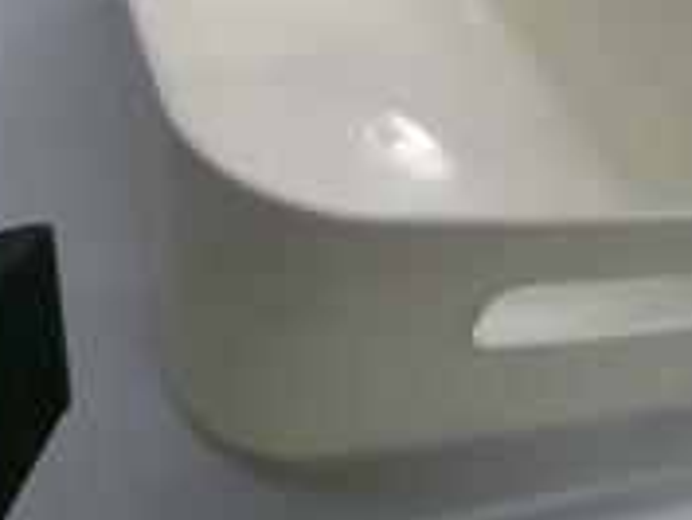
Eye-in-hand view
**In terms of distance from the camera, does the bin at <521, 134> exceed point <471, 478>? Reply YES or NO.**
YES

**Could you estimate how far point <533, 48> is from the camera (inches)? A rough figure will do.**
I'd estimate 15 in.

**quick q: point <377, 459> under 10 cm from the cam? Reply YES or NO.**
NO

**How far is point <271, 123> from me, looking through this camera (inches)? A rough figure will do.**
That's 12 in.

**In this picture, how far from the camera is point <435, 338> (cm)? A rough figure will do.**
It's 18 cm away.

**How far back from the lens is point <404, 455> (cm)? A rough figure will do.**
It's about 23 cm away.

